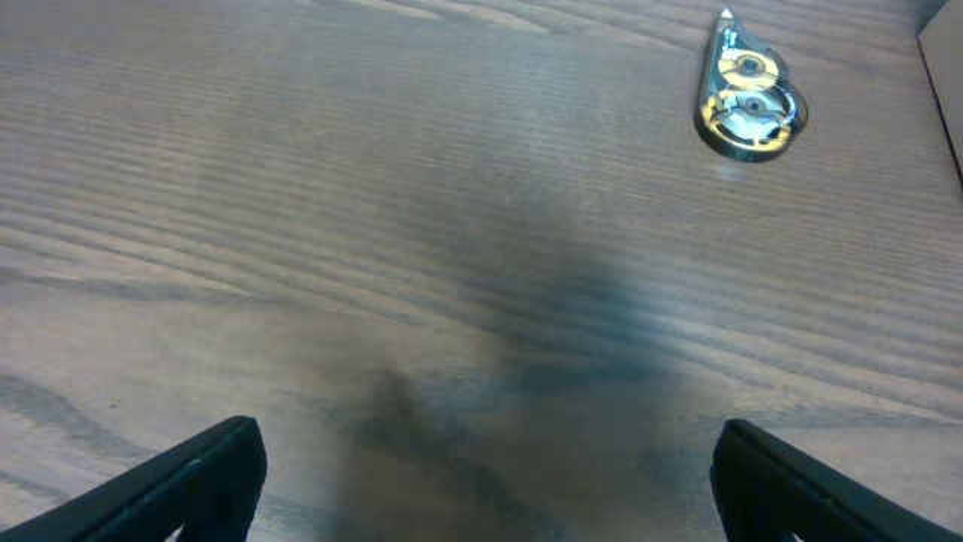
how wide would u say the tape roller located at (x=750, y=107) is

5.6 centimetres

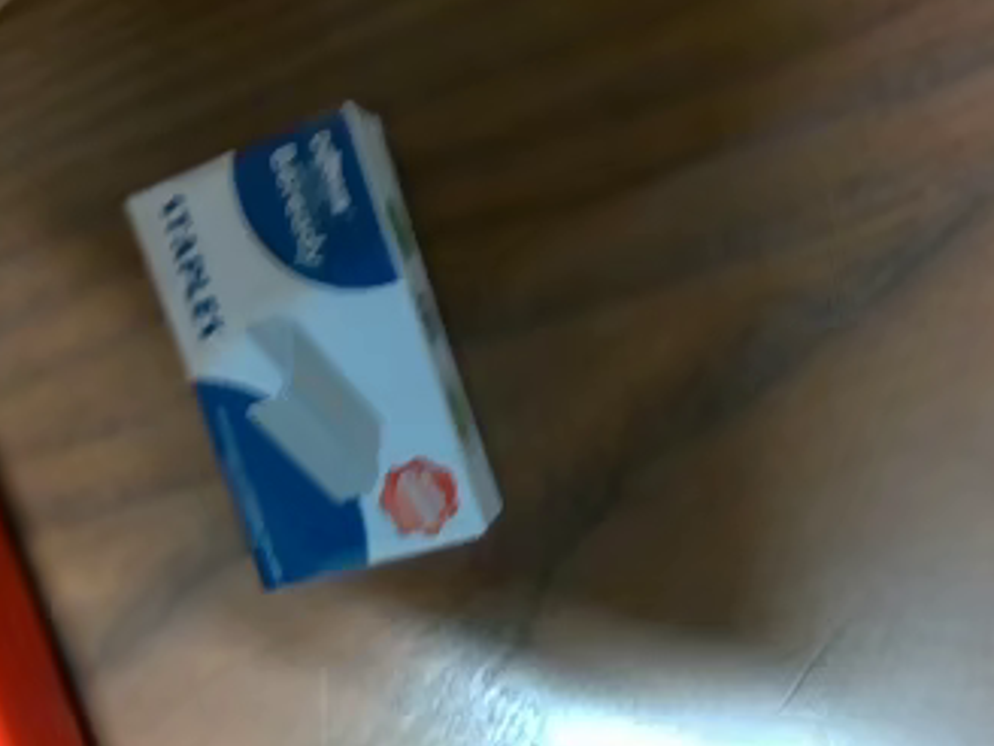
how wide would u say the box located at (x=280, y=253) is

3.0 centimetres

